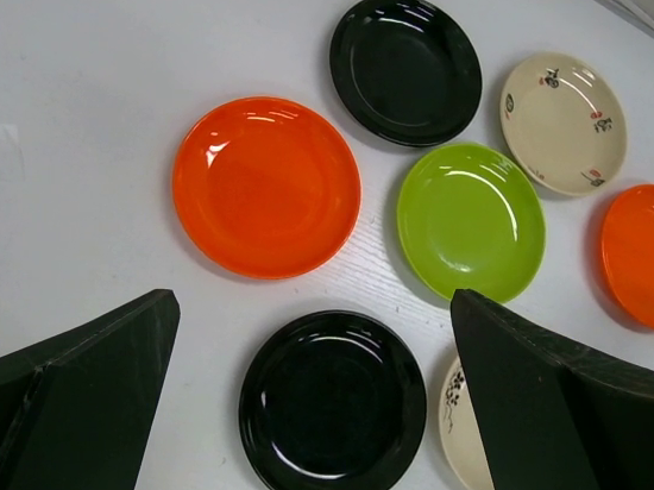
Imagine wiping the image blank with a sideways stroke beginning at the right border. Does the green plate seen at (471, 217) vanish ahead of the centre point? Yes
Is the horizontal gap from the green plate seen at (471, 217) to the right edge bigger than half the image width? No
